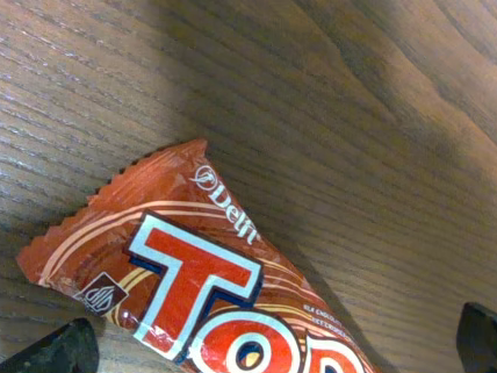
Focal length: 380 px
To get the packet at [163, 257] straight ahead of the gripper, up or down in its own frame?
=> up
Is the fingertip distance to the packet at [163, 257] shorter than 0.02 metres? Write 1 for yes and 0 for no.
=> 0
